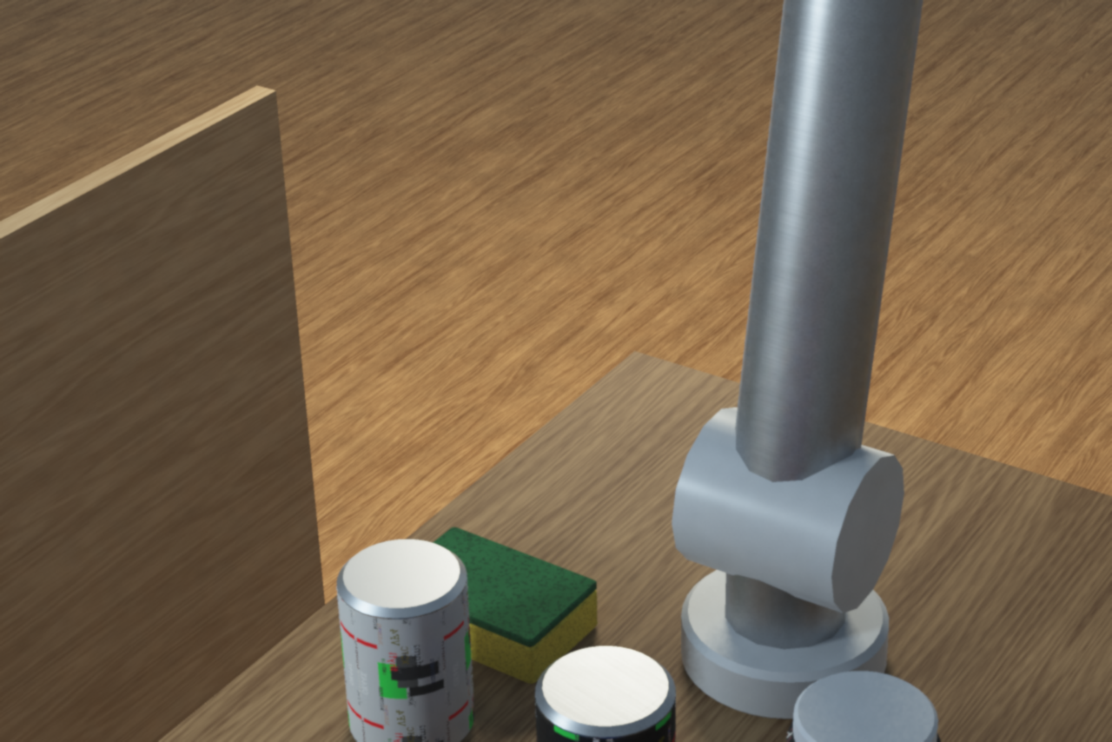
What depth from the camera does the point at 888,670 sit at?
1.323 meters

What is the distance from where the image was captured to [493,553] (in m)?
1.378

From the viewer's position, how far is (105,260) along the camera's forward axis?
1653 millimetres

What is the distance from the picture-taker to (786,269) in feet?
3.920

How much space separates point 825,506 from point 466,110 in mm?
2879

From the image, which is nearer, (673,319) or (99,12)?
(673,319)

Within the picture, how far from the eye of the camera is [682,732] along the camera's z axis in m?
1.279

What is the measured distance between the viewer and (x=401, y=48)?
4297mm

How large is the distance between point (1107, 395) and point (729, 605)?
193.5 cm

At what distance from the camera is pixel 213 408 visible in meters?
1.814

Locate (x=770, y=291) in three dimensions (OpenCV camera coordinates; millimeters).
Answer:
(118, -44, 1205)

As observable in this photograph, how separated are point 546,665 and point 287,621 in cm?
70.9

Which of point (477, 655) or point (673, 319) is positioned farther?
point (673, 319)

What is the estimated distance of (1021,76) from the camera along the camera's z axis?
13.474 ft

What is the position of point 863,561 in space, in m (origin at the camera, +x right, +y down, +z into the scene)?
(0.178, 0.110, 1.261)

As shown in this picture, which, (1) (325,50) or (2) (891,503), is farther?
(1) (325,50)

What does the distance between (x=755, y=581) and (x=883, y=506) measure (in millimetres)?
86
